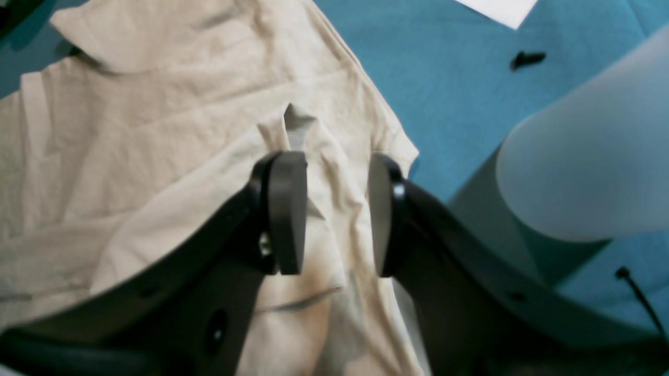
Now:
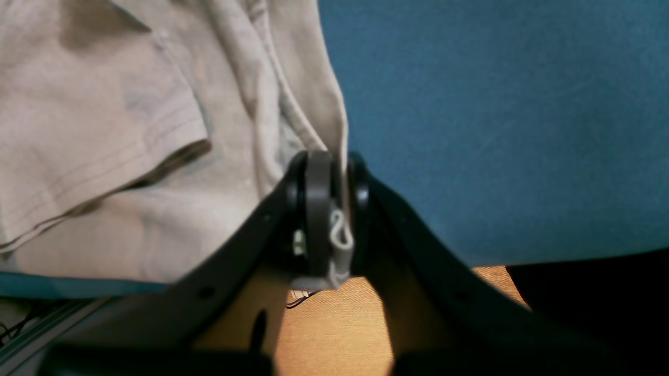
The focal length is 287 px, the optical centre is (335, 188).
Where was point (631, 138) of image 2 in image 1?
out of view
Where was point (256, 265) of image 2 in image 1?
on the gripper
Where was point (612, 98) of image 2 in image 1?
out of view
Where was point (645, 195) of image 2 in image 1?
out of view
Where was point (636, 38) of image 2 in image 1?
out of view
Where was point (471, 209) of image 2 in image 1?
out of view
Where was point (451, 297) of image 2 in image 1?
on the gripper
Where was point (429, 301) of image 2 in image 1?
on the gripper
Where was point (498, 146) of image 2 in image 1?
out of view
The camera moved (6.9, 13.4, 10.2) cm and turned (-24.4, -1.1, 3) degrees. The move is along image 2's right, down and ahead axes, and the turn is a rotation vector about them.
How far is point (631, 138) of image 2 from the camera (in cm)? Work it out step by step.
In image 1: out of view, so can't triangulate
Depth ≈ 10.1 cm
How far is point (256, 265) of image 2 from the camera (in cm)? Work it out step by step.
In image 1: it moves with the camera, so can't triangulate
Depth ≈ 6.6 cm
